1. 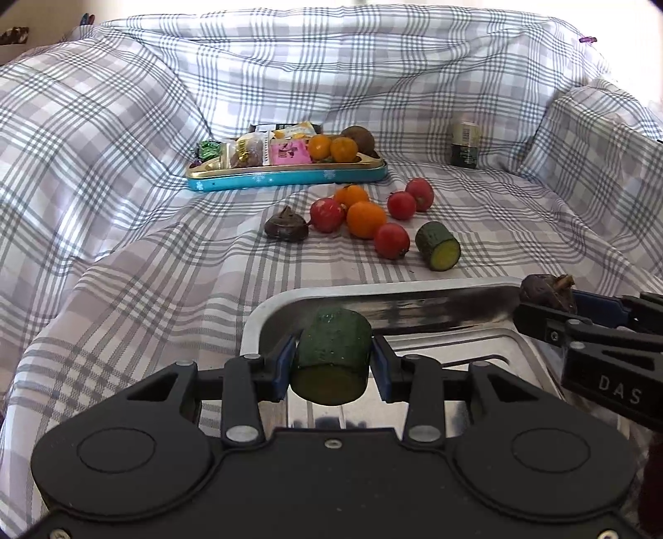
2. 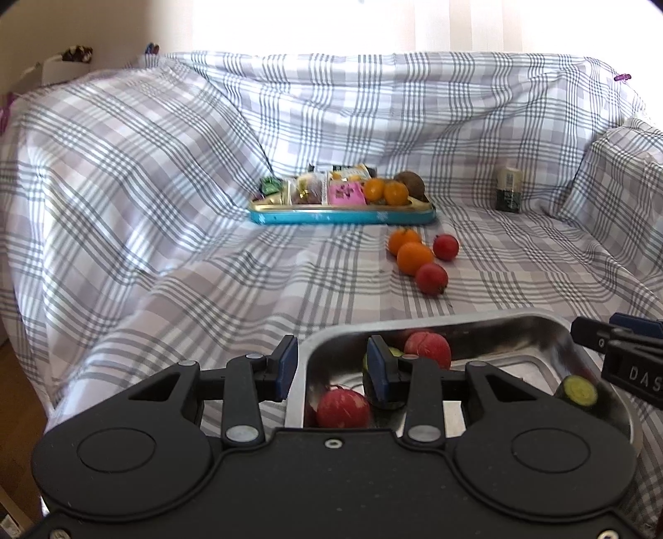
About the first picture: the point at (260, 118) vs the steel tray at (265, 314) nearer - the steel tray at (265, 314)
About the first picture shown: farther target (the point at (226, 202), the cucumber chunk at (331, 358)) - the point at (226, 202)
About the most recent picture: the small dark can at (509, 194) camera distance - 21.1 inches
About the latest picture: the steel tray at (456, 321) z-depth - 9.6 inches
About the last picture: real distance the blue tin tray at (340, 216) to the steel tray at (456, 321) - 10.4 inches
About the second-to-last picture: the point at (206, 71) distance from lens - 18.1 inches
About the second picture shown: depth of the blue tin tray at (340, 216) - 18.0 inches
